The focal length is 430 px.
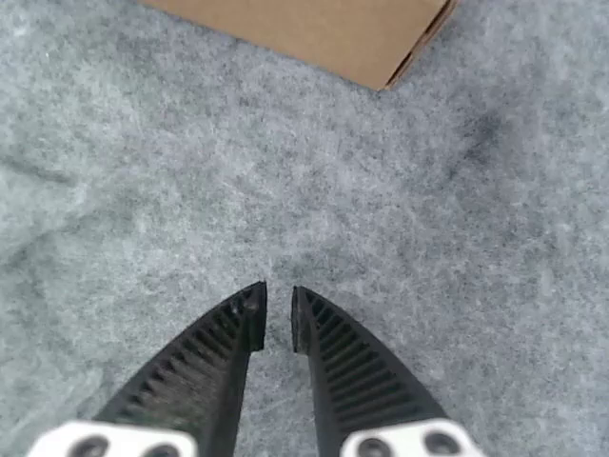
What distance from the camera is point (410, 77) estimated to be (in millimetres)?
153

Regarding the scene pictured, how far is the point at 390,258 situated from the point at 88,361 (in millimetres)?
101

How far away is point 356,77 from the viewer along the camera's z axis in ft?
0.48

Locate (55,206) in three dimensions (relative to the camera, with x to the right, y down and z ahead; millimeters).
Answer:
(-80, -7, 134)

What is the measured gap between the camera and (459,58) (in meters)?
0.16

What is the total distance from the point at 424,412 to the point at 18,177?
13.3 centimetres

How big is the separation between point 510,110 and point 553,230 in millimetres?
46

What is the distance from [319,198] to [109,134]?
0.07m

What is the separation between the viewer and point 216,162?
143 mm

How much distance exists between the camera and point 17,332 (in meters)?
0.13

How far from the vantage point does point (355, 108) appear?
5.91 inches

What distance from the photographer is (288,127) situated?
147 mm

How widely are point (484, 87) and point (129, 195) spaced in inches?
5.07

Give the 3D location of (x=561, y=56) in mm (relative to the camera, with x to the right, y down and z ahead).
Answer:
(93, -64, 160)

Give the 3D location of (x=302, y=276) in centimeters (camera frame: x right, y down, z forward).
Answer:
(-0.4, 1.6, 14.3)

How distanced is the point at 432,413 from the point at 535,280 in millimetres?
91

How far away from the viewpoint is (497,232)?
6.01 inches

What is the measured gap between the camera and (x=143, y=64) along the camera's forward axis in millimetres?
143
